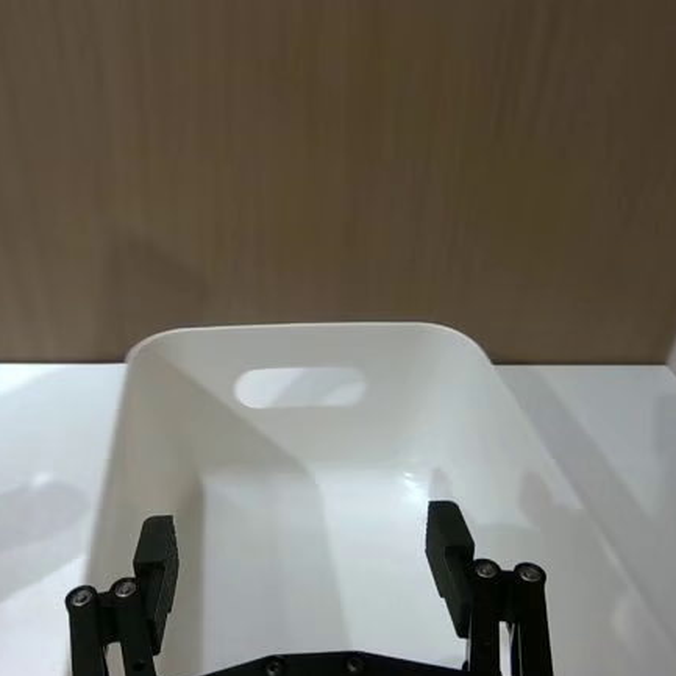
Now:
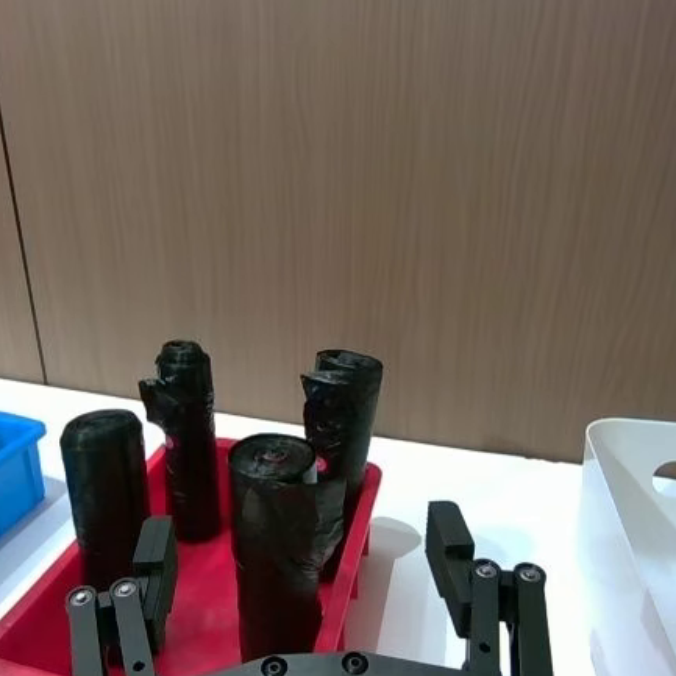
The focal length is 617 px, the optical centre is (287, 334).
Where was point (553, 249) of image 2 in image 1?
[120, 104]
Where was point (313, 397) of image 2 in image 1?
out of view
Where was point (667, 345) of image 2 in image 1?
[276, 218]
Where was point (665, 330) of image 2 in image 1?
[270, 200]
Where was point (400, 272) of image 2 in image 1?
out of view
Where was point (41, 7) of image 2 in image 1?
out of view
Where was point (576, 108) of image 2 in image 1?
out of view
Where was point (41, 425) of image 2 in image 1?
out of view
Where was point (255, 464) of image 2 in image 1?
out of view
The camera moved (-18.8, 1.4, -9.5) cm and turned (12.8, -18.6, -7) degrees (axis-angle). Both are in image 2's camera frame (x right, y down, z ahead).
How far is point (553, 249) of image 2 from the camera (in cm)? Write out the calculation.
In image 1: (120, 104)
Lens distortion: small
Without the rotation = (120, 104) rotated by (-12.8, 18.6, 7) degrees = (347, 251)
Parallax in x = 347 - 553 = -206 px
Pixels from centre = 347 - 287 = 60 px
Depth = (focal length * move right - pixels from centre * move ahead) / parallax = (617 * (-18.8) - 60 * (-9.5)) / (-206) = (-11599.6 - (-570)) / (-206) = -11029.6 / (-206) = 53.5 cm
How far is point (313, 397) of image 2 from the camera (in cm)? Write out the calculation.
In image 1: out of view, so can't triangulate
Depth by eye ≈ 41.3 cm
